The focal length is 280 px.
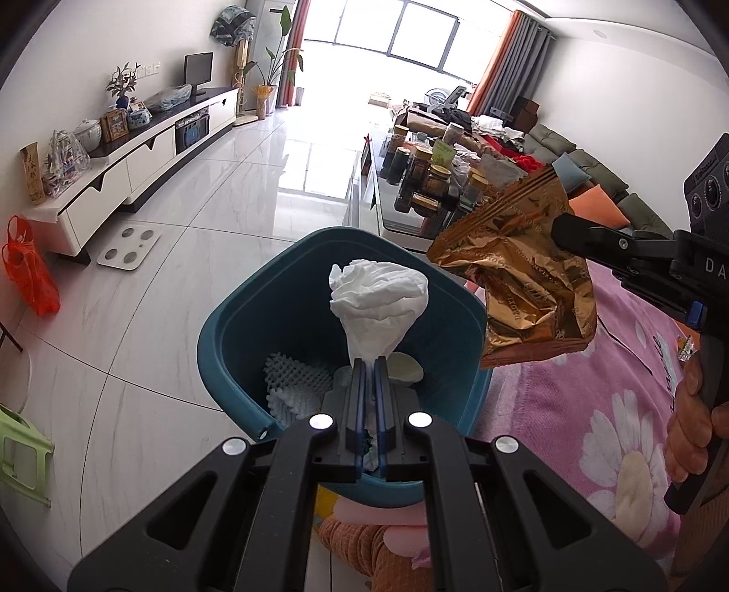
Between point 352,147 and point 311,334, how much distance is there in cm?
238.6

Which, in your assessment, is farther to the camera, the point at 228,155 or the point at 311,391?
the point at 228,155

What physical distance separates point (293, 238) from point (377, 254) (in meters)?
1.067

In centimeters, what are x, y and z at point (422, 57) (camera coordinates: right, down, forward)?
(87.3, -381.9, 325.6)

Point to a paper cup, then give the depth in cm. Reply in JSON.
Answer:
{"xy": [403, 367], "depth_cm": 26.8}

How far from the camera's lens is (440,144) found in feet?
3.308

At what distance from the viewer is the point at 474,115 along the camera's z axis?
2.785m

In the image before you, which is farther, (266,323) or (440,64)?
(440,64)

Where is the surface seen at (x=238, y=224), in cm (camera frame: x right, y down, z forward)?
(-61.3, -32.6, 119.7)

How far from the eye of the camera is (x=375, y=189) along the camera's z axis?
0.954 meters

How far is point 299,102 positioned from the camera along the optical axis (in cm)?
295.3

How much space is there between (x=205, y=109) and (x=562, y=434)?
2278mm

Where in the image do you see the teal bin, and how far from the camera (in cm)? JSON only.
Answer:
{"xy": [255, 296], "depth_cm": 19.8}

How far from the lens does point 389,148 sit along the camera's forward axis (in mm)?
1147

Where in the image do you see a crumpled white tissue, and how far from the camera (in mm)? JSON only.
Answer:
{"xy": [378, 305], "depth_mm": 132}

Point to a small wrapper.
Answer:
(685, 352)

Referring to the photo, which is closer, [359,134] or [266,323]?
[266,323]

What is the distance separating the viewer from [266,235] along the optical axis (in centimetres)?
120.4

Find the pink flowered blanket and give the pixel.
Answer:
(606,410)

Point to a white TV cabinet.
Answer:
(137, 155)

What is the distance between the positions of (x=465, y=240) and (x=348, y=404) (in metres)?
0.094

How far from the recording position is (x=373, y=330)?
0.433ft

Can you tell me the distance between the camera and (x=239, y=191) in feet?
4.532
